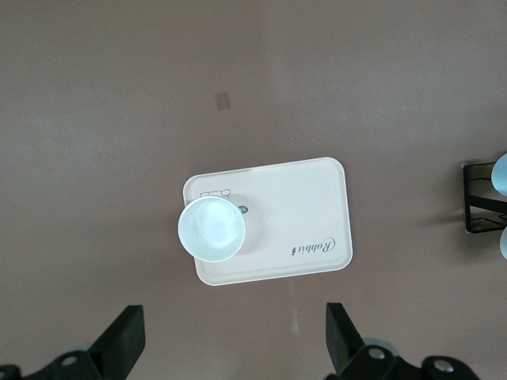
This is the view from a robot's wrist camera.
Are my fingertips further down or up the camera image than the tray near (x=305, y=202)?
In the camera image, the fingertips appear further down.
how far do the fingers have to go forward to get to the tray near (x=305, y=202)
The tray near (x=305, y=202): 42.3 centimetres.
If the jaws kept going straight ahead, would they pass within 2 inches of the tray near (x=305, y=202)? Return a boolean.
false
